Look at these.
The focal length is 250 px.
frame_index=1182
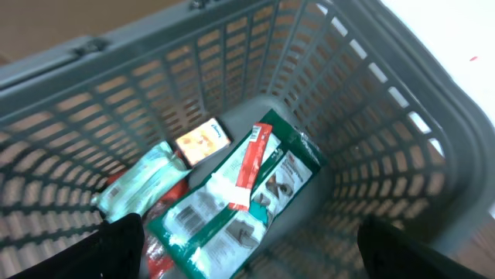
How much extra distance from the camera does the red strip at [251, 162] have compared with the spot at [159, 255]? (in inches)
about 3 in
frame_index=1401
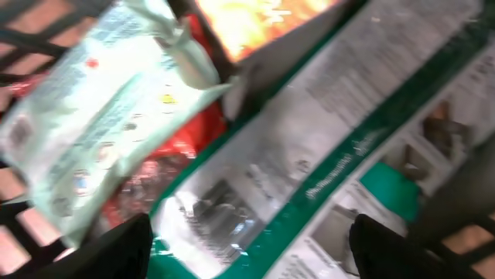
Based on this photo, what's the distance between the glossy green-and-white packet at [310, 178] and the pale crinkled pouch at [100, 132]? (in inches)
about 5 in
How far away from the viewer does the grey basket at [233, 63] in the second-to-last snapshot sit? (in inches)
about 13 in
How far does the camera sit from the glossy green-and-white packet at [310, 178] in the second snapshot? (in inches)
about 6 in
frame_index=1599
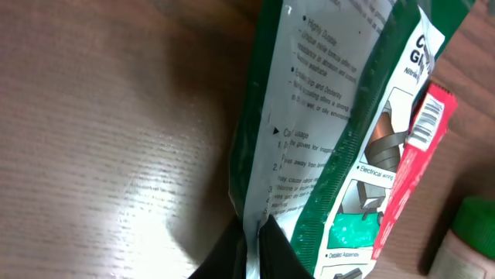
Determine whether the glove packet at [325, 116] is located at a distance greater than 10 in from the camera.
no
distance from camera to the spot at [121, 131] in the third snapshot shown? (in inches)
about 5 in
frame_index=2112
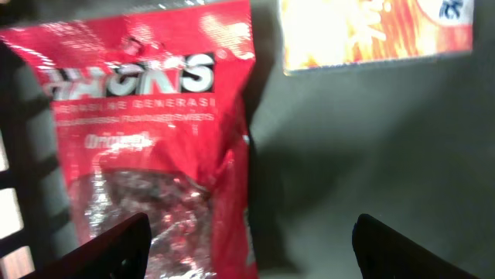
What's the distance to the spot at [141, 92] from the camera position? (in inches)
about 5 in
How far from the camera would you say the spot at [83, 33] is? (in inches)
about 4 in
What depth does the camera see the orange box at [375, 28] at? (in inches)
about 4 in
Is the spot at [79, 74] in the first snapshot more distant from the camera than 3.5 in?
yes
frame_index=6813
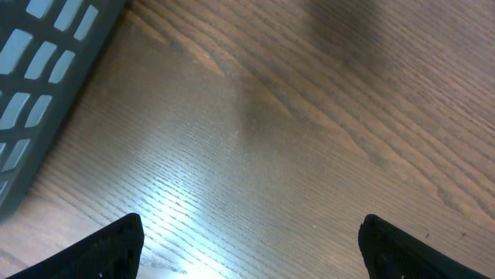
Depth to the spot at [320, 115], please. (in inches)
about 10 in
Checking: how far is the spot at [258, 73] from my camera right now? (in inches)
about 9 in
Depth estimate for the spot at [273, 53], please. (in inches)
about 9 in
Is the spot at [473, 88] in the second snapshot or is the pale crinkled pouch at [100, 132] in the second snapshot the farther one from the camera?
the spot at [473, 88] in the second snapshot
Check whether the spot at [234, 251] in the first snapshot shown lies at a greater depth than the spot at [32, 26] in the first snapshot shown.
no
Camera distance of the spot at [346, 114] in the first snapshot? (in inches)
about 14 in
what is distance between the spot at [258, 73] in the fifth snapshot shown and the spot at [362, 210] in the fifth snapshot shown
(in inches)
about 7 in
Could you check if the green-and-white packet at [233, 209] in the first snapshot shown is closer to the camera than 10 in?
no
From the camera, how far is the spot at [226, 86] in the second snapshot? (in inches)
about 5 in
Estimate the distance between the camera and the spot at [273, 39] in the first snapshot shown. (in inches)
about 13 in
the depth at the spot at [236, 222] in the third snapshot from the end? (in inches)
about 3 in
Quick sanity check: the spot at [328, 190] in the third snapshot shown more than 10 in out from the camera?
no
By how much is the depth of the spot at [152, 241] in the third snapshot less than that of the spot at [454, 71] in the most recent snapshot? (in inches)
4 in
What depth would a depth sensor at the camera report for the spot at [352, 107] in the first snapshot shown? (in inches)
about 13 in
